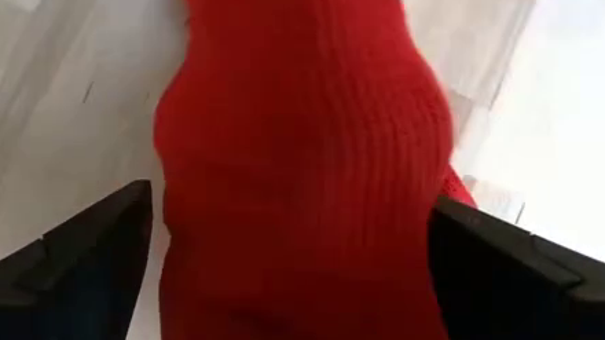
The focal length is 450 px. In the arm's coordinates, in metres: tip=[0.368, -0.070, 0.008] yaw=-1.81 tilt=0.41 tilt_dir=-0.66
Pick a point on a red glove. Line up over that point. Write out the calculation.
Red glove: pixel (297, 120)
Spot straight below the gripper: (281, 196)
Gap right in the image: about -0.003 m
Gap up in the image: about 0.018 m
Image right, in the arm's axes = (cos(yaw), sin(yaw)) = (cos(-1.81), sin(-1.81)) = (-0.237, -0.972)
Image up, in the arm's axes = (-sin(yaw), cos(yaw)) = (0.972, -0.237)
Move = gap right * image right + gap up * image up = -0.003 * (-0.237, -0.972) + 0.018 * (0.972, -0.237) = (0.018, -0.001) m
New position = tip + move = (0.368, -0.070) + (0.018, -0.001) = (0.386, -0.071) m
Distance to move = sqrt(0.018^2 + (-0.001)^2) = 0.018 m
Lined up already (within 0.02 m)? 0.018 < 0.02, so yes
